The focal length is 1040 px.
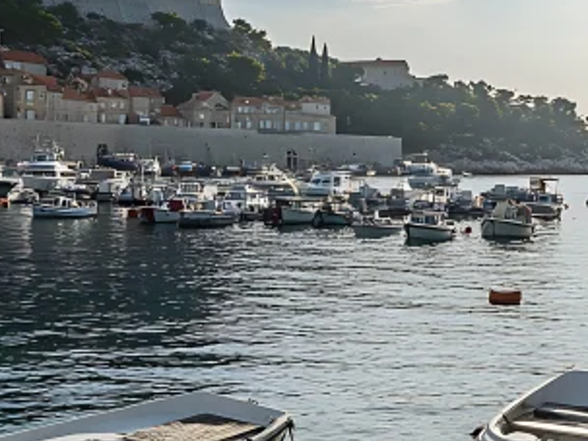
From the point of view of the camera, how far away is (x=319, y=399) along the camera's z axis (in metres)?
19.9

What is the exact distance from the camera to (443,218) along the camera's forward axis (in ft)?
195

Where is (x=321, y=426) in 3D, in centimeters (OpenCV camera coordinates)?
(49, 352, 1799)

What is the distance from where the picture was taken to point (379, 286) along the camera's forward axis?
3683cm

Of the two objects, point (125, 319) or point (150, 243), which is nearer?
point (125, 319)

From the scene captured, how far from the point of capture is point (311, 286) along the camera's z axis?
36.6 m

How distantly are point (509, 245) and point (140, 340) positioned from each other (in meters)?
32.2

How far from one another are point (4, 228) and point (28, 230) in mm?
1730

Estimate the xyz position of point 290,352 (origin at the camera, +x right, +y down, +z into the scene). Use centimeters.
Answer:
(-5, 307, 2451)

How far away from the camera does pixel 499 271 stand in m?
42.3

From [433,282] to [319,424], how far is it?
2068 cm

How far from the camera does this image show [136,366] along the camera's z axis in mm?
22979

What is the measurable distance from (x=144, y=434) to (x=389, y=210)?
177 feet

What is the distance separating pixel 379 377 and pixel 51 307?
507 inches

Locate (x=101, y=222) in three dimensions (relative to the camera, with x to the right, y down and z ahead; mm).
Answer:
(-11510, 79, 64720)

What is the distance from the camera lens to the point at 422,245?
178ft

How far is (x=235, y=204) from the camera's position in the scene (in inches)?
2659

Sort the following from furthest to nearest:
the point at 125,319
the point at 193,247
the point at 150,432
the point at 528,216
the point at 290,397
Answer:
the point at 528,216 → the point at 193,247 → the point at 125,319 → the point at 290,397 → the point at 150,432

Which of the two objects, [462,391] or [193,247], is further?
[193,247]

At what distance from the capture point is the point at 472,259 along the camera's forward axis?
4709 centimetres

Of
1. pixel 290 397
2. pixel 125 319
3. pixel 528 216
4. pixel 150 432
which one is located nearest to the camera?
pixel 150 432

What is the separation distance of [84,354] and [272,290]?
11.9 metres

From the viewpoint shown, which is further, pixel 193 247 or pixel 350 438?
pixel 193 247
